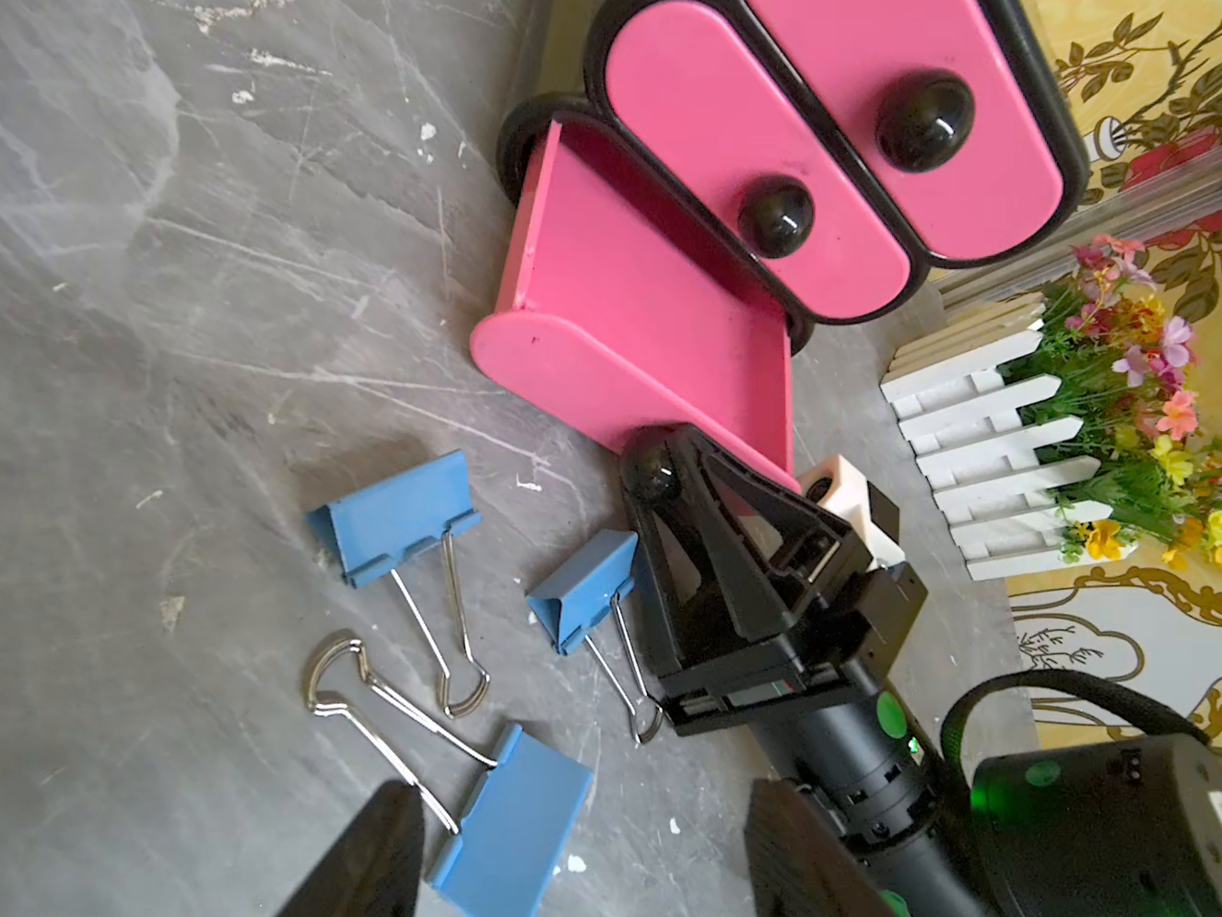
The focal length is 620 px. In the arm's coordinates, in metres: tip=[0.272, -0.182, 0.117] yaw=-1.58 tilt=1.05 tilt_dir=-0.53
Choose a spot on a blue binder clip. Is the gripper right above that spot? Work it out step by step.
Blue binder clip: at (512, 830)
Going straight down, the gripper lands at: (312, 776)
Error right in the picture: about 0.060 m
Error up in the picture: about -0.016 m
Picture right, in the arm's axes = (cos(yaw), sin(yaw)) = (cos(-1.58), sin(-1.58)) = (-0.009, -1.000)
Picture up, in the arm's axes = (-sin(yaw), cos(yaw)) = (1.000, -0.009)
Move = error right * picture right + error up * picture up = 0.060 * (-0.009, -1.000) + (-0.016) * (1.000, -0.009) = (-0.017, -0.060) m
Target = tip + move = (0.272, -0.182) + (-0.017, -0.060) = (0.255, -0.242) m
Length of the move = sqrt((-0.017)^2 + (-0.060)^2) = 0.062 m
Lined up (within 0.02 m)? 0.062 >= 0.02, so no
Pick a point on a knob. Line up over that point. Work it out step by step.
Knob: at (924, 116)
Going straight down, the gripper lands at: (312, 776)
Error right in the picture: about 0.116 m
Error up in the picture: about 0.189 m
Picture right, in the arm's axes = (cos(yaw), sin(yaw)) = (cos(-1.58), sin(-1.58)) = (-0.009, -1.000)
Picture up, in the arm's axes = (-sin(yaw), cos(yaw)) = (1.000, -0.009)
Move = error right * picture right + error up * picture up = 0.116 * (-0.009, -1.000) + 0.189 * (1.000, -0.009) = (0.188, -0.118) m
Target = tip + move = (0.272, -0.182) + (0.188, -0.118) = (0.460, -0.300) m
Length of the move = sqrt(0.188^2 + (-0.118)^2) = 0.222 m
Already lined up (within 0.02 m)? 0.222 >= 0.02, so no
